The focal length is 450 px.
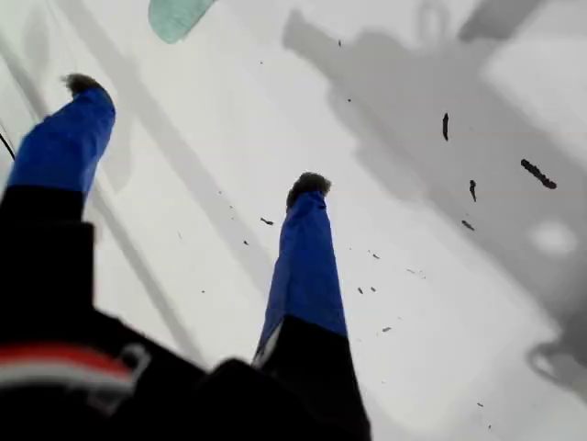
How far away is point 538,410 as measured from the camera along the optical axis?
214 millimetres

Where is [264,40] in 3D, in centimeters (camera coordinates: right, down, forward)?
(-1.3, -9.3, 23.3)

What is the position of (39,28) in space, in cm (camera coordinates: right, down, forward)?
(-21.3, -16.3, 38.5)

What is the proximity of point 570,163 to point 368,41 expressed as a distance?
9.6 centimetres

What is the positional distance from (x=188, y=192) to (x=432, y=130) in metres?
0.190

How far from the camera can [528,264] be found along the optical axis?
0.631ft

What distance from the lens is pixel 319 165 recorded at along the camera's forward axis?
0.240 meters

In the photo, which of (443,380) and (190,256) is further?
(190,256)

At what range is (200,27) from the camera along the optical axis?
0.261m

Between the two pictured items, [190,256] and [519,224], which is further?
[190,256]

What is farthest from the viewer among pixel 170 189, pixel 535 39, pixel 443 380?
pixel 170 189

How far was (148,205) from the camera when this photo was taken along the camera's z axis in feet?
1.229

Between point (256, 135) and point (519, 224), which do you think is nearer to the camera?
point (519, 224)

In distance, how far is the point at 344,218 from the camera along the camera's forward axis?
0.242 meters

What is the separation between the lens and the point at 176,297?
1.303 feet

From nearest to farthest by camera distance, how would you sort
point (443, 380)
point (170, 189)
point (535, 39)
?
point (535, 39) → point (443, 380) → point (170, 189)

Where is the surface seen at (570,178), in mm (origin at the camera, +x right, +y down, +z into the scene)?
(106, -16, 171)

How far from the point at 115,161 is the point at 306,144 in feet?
0.680

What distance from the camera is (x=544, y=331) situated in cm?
19.9

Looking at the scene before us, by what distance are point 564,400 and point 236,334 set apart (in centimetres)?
22.4

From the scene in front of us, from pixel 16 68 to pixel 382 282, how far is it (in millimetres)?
416

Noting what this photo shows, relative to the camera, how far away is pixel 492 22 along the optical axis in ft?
0.554

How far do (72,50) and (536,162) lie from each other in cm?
34.6
